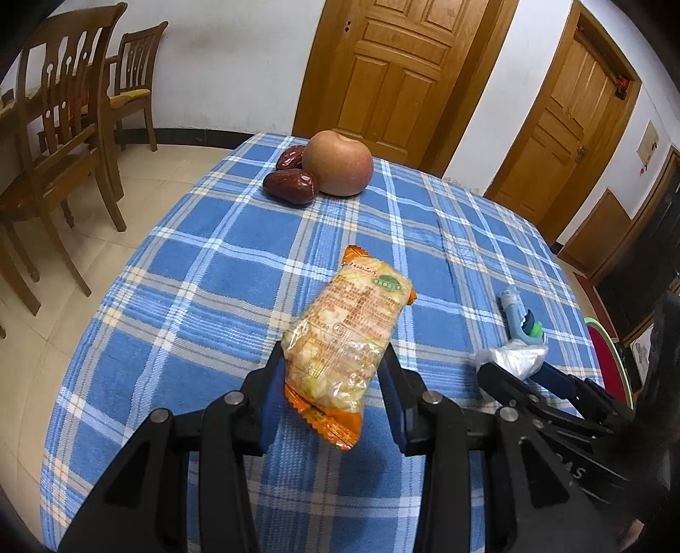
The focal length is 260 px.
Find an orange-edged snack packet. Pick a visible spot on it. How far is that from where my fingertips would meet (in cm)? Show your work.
Where the fingertips would meet: at (336, 349), depth ≈ 13.1 cm
Orange-edged snack packet: at (353, 323), depth ≈ 11.1 cm
Ahead = object depth - fingertip depth = 11.1 - 13.1 = -2.0 cm
Right of the fingertips ≈ 0.7 cm
Down from the fingertips ≈ -1.7 cm
Distance = √(ahead² + right² + down²) = √((-2.0)² + 0.7² + (-1.7)²) = 2.7 cm
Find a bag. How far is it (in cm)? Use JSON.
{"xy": [514, 357], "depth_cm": 14.9}
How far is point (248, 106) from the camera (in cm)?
122.5
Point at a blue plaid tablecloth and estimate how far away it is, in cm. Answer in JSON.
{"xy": [213, 277], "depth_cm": 16.5}
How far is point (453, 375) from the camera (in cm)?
16.1
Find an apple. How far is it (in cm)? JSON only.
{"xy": [340, 164], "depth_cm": 23.0}
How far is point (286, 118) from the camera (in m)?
1.29
